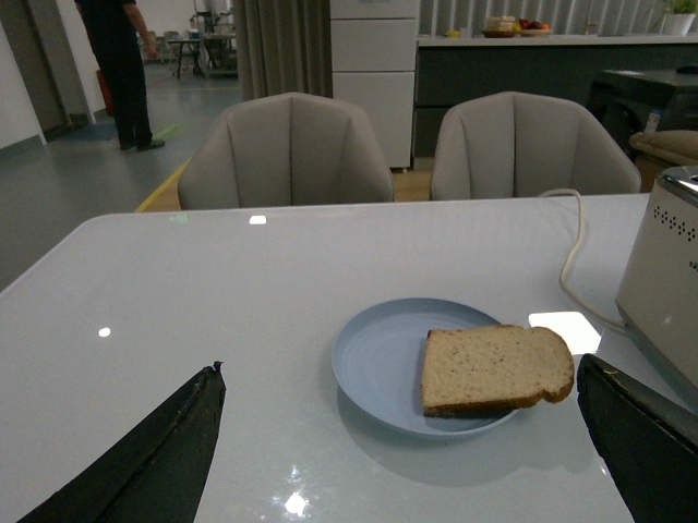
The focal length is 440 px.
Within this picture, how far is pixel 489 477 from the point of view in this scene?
34.7cm

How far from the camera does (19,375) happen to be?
0.464 metres

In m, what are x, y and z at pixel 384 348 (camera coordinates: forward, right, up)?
(0.482, 0.039, -0.089)

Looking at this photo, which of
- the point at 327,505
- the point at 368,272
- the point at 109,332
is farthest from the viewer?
the point at 368,272

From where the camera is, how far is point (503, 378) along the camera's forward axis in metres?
0.388

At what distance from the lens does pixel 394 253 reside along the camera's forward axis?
2.229ft

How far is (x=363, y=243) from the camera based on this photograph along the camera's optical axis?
712 mm

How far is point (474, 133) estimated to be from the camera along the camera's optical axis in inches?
38.72

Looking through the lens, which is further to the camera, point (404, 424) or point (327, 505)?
point (404, 424)

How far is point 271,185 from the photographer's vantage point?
102.5cm

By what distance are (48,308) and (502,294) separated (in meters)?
0.599

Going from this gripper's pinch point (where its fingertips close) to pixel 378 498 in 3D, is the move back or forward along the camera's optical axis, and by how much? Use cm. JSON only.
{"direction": "forward", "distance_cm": 23.4}

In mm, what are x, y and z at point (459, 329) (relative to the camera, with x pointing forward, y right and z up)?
(451, 114, -64)

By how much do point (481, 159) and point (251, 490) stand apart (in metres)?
0.858

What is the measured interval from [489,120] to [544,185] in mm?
200

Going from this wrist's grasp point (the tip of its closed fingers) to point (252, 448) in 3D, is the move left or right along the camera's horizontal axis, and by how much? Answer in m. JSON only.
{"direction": "left", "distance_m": 0.093}

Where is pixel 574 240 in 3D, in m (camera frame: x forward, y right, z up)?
(0.702, 0.365, 0.045)

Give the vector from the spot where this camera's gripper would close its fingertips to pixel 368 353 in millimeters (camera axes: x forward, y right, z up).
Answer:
(373, 11, -72)

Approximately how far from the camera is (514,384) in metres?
0.380

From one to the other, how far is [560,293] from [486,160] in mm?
507

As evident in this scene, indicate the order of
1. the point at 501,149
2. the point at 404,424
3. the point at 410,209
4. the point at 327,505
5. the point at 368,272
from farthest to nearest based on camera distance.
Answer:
the point at 501,149 → the point at 410,209 → the point at 368,272 → the point at 404,424 → the point at 327,505

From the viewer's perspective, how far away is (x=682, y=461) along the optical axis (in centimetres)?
7.2

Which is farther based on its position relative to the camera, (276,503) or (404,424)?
(404,424)

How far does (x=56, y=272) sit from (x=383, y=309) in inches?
19.85

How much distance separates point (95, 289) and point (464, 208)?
24.87 inches

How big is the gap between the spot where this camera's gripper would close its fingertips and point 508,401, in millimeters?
310
